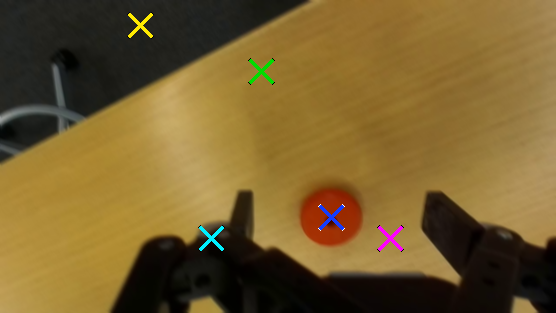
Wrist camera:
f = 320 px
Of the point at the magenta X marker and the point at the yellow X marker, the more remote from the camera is the point at the yellow X marker.
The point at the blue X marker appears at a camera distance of 19.2cm.
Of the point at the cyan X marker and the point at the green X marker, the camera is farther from the point at the green X marker.
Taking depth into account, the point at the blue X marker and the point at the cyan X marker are 9.8cm apart.
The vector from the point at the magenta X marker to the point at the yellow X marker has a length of 126.6cm.
